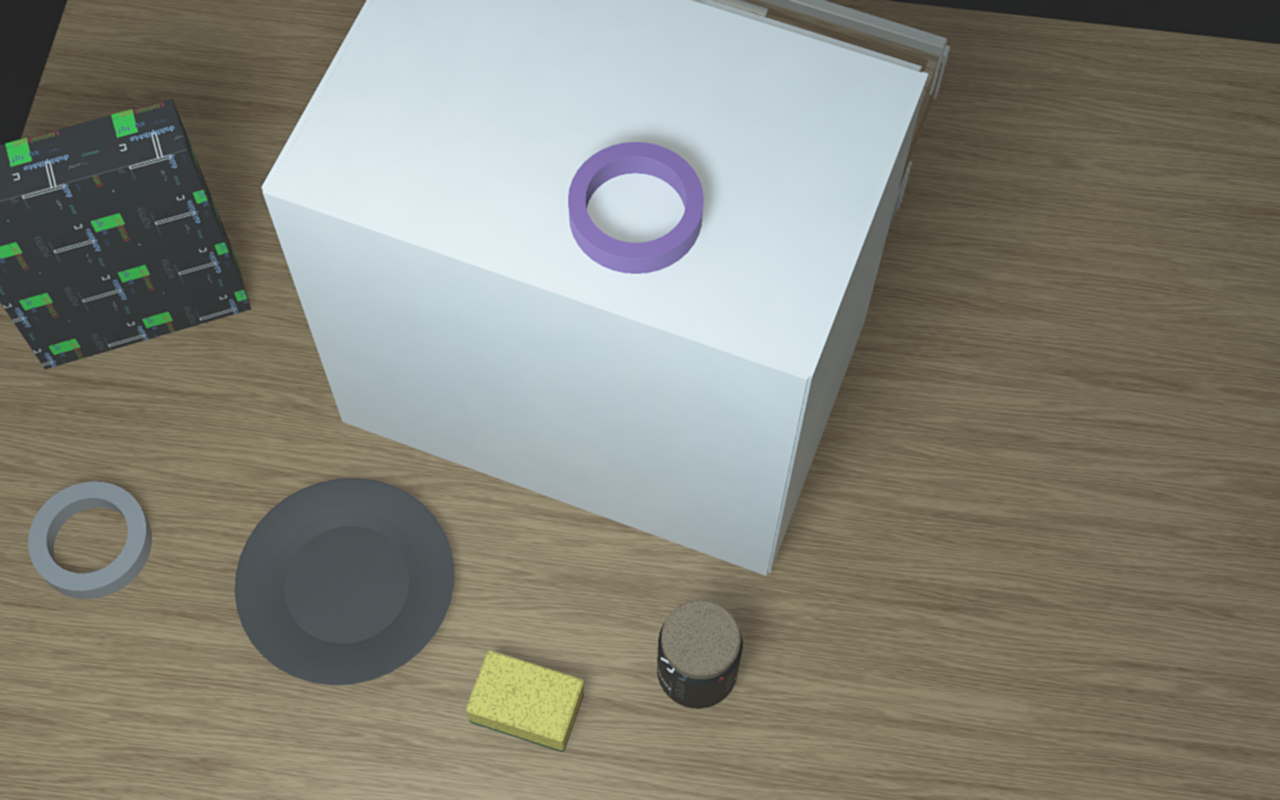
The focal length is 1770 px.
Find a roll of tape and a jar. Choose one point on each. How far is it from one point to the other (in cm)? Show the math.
Roll of tape: at (70, 507), depth ≈ 168.4 cm
Jar: at (699, 654), depth ≈ 153.7 cm
Difference across the image ≈ 60.4 cm
Depth difference = 168.4 − 153.7 = 14.7 cm
Straight-line distance = √(difference across the image² + depth difference²) = √(60.4² + 14.7²) = 62.2 cm
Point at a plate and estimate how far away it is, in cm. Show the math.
Position in the image: (344, 581)
Edge pixels: (235, 581), (453, 581)
Apparent size = 453 − 235 = 218 px
True size ≈ 20.3 cm
Distance from the camera = focal length × true size ÷ apparent size = 1770 × 20.3 ÷ 218 = 164.8 cm
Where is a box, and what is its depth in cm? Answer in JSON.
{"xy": [111, 236], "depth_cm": 160.6}
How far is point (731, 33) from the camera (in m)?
1.428
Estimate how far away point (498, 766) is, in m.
1.597
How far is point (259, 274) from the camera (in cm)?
181.3
